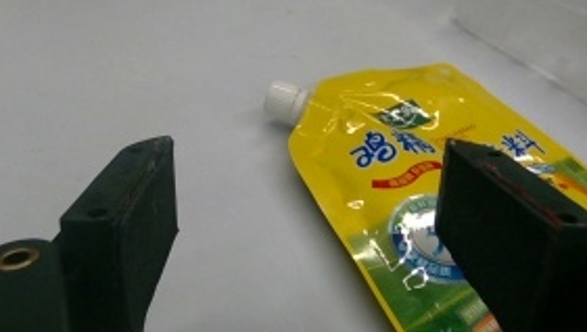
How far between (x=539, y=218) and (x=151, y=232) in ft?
0.217

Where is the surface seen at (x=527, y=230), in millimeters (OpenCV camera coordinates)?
(38, 11, 78)

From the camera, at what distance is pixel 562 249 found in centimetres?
7.3

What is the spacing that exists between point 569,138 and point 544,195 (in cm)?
28.7

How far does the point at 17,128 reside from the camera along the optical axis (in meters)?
0.289

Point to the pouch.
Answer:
(387, 195)

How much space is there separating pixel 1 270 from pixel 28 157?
247 mm

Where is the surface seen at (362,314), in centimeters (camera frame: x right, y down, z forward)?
(3.2, 7.0, 22.1)

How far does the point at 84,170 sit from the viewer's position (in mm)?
268

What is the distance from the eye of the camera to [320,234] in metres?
0.252

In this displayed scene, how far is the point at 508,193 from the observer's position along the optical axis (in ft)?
0.269

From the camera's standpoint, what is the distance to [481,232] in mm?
90

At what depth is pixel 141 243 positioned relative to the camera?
0.077m

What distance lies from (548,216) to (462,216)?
22mm

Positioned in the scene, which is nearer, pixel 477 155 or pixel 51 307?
pixel 51 307

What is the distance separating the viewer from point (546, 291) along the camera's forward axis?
2.98 inches
